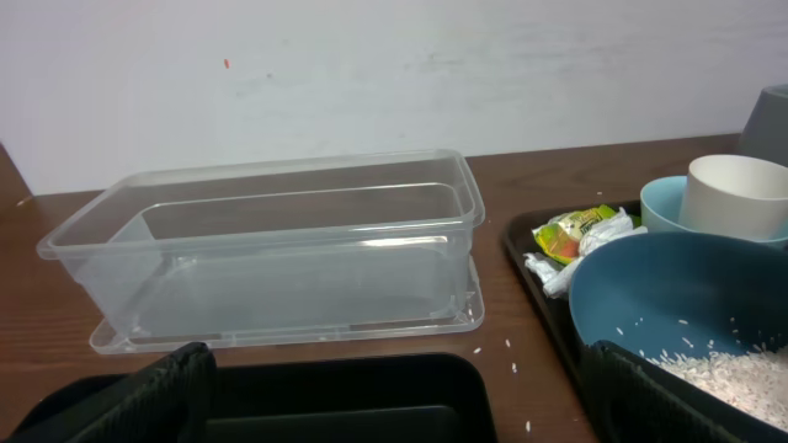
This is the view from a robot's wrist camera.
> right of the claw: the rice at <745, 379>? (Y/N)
Y
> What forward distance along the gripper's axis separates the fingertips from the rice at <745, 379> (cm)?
11.3 centimeters
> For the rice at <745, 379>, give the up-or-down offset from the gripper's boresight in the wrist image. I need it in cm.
12.9 centimeters down
